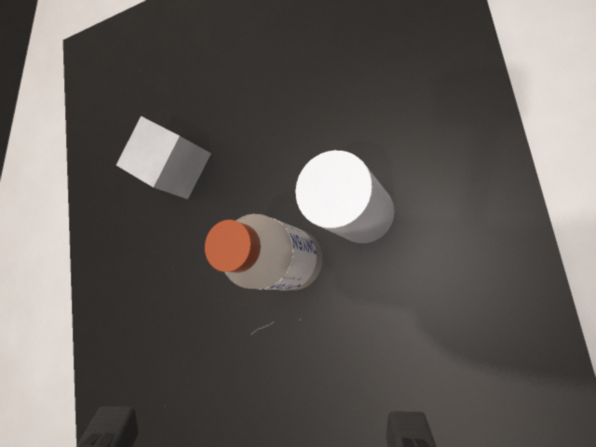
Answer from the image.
- the cube near (163, 158) distance from lens (meters): 0.35
- closer: the spot at pixel (252, 282) or the spot at pixel (213, 331): spot at pixel (252, 282)
- the cylinder near (344, 197) depth (meters): 0.25
- the bottle near (264, 253) camera depth (meters): 0.26
- Euclidean distance the cube near (163, 158) to the cylinder near (344, 197) (meters): 0.17
- the spot at pixel (410, 284) depth (from camera) (meters): 0.31
- depth of the spot at pixel (409, 255) (meters): 0.31
